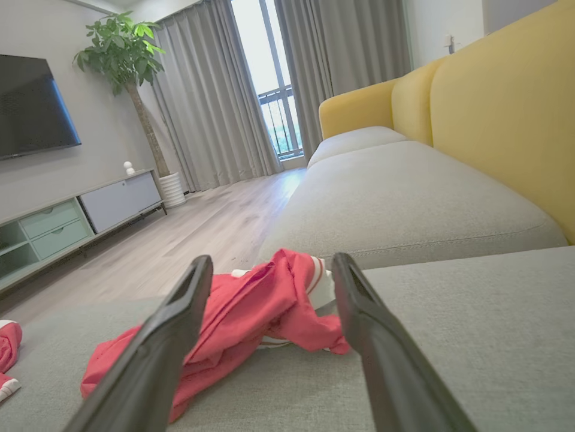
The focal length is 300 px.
Q1. the depth at pixel x=48, y=110? No need to be exact. Tell me briefly.
A1. Depth: 2.3 m.

Q2. Compare the depth of pixel x=184, y=91 and pixel x=500, y=228; which is closer to the camera? Tell me briefly.
A2. Looks like pixel x=500, y=228.

Q3. What is the range offset of pixel x=282, y=32 behind pixel x=63, y=184? No need to be exact. Tell me briefly.
A3. Depth difference is 1.0 m.

Q4. pixel x=98, y=275 further than 3.7 m from cam
A4. No.

Q5. the depth at pixel x=559, y=392? No need to be exact. Tell me briefly.
A5. I'd estimate 0.2 m.

